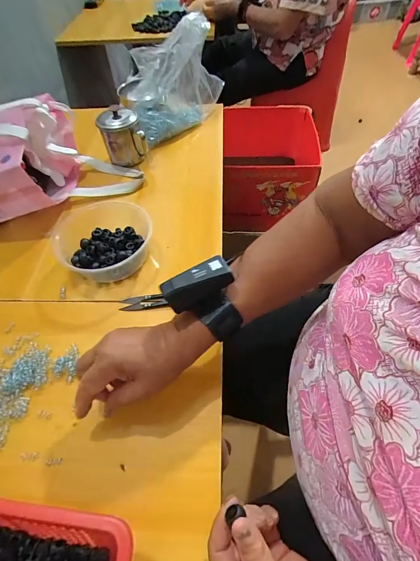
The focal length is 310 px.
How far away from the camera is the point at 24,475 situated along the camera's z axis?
329 millimetres

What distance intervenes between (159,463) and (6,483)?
16.2cm

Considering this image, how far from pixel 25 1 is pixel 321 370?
115.0 centimetres

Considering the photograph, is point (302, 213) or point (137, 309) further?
point (137, 309)

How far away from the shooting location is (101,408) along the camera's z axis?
14.25 inches

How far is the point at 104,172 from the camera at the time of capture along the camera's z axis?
0.636 m

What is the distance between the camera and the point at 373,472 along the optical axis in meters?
0.204

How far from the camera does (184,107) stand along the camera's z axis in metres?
0.708

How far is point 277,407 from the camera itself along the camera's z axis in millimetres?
458

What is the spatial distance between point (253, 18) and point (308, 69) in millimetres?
283

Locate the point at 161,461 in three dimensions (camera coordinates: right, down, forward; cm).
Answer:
(-5.2, 19.4, 33.2)

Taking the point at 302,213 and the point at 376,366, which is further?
the point at 302,213

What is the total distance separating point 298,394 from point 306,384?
0.019 meters

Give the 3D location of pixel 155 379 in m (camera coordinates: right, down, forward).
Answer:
(-0.053, 0.097, 0.305)

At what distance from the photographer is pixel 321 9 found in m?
1.063

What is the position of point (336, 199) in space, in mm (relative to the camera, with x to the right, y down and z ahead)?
(129, -83, 316)

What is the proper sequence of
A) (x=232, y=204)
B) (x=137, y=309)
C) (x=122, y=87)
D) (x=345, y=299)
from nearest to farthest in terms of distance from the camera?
(x=345, y=299) < (x=137, y=309) < (x=122, y=87) < (x=232, y=204)

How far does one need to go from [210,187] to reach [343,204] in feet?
1.726

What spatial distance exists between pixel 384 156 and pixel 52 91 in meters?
1.261

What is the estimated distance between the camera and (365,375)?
8.41 inches

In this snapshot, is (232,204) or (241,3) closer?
(232,204)

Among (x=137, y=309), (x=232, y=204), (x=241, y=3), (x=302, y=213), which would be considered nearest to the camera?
(x=302, y=213)

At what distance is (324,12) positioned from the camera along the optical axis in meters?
1.075
